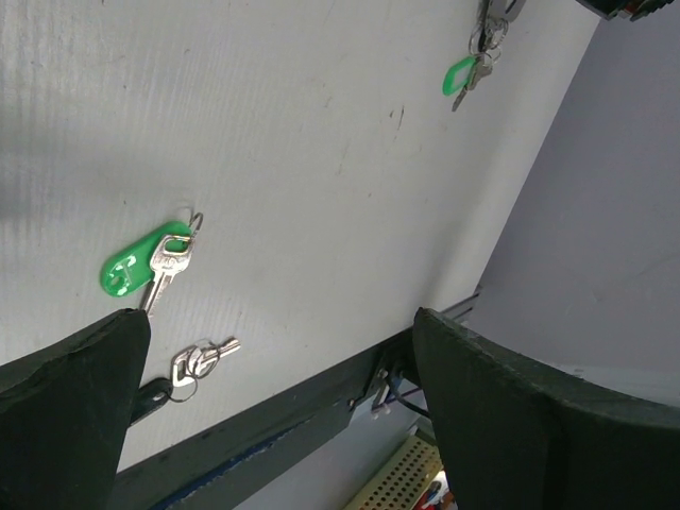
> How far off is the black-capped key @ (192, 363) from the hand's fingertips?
14.7cm.
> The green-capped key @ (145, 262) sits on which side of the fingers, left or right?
Left.
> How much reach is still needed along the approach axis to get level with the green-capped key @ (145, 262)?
5.6cm.
